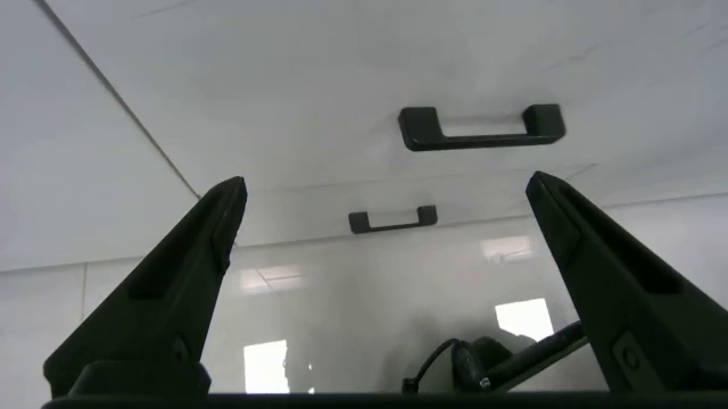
If you measured straight from pixel (x=507, y=234) to pixel (x=603, y=300) with a ruler, what would you get? Measure in centimetres. Number only.
70.6
From this vantage point, how far off is pixel (x=407, y=25)? Measure in centimetres. Number only.
15.6
Is it pixel (x=669, y=176) or pixel (x=603, y=300) that's farther from the camera?
pixel (x=669, y=176)
Distance, pixel (x=407, y=25) to pixel (x=669, y=176)? Measure in centimetres. Number only.
44.4
depth of pixel (x=98, y=46)
Measure in centimetres. Number only.
14.2
